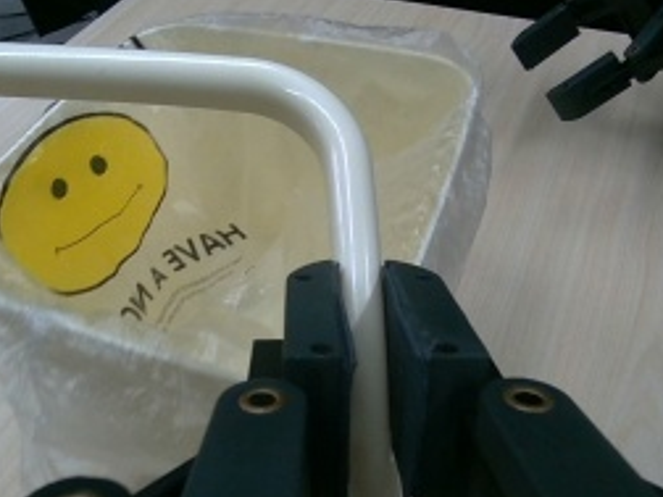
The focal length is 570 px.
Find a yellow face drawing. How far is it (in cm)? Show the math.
Pixel: (82, 195)
Edges: (32, 146), (134, 248)
Span in the image = sqrt((134 - 32)^2 + (248 - 146)^2) = 144 px
Physical span ≈ 6.4 cm
Depth = focal length * physical span / span in the image = 570 * 6.4 / 144 = 25.3 cm
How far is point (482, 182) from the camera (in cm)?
20.6
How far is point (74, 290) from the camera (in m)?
0.233
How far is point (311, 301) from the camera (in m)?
0.091
